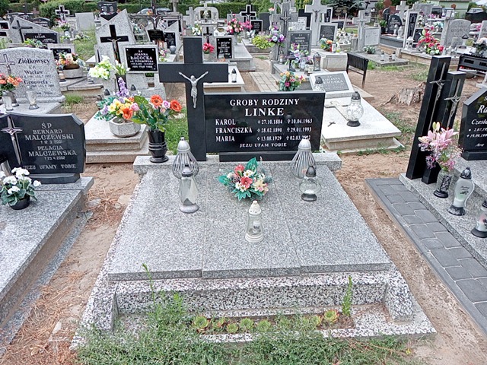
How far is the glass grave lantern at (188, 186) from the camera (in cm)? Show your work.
Edges: (185, 165), (189, 213)
Actual span ≈ 32.7 cm
Span in pixels = √((189 - 185)² + (213 - 165)²) = 48 px
Focal length ≈ 390 px
Distance = focal length × actual span / span in pixels = 390 × 32.7 / 48 = 265.7 cm
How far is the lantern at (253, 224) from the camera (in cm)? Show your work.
Edges: (254, 200), (254, 242)
Actual span ≈ 25.5 cm
Span in pixels = 242 - 200 = 42 px
Distance = focal length × actual span / span in pixels = 390 × 25.5 / 42 = 236.8 cm
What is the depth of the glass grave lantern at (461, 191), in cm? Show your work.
Edges: (468, 166), (454, 215)
Actual span ≈ 37.8 cm
Span in pixels = √((468 - 454)² + (215 - 166)²) = 51 px
Distance = focal length × actual span / span in pixels = 390 × 37.8 / 51 = 289.1 cm
